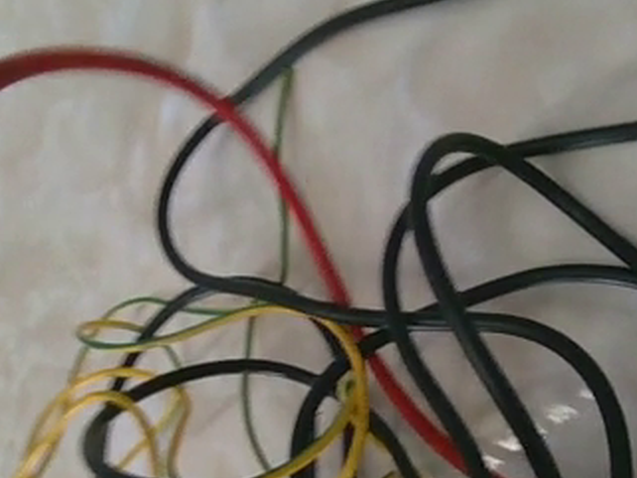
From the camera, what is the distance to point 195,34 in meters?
0.196

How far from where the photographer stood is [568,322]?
0.135 metres

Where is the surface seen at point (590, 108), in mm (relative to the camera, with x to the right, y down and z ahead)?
(46, -22, 132)

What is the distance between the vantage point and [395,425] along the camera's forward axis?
0.528ft

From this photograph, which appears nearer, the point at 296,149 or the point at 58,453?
the point at 296,149

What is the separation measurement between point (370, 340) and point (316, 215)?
3.1 cm

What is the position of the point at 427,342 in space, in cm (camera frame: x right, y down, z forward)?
(2.2, 2.1, 15.5)

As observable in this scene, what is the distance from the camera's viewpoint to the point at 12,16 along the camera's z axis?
248 mm

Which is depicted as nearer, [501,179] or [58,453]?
[501,179]

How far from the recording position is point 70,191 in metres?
0.235

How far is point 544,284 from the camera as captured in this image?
13.7 centimetres

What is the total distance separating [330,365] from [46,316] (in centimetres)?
11.9

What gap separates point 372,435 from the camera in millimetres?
162

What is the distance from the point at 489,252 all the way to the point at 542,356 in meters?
0.022

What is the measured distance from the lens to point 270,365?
0.178 meters

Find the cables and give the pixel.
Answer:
(540,365)
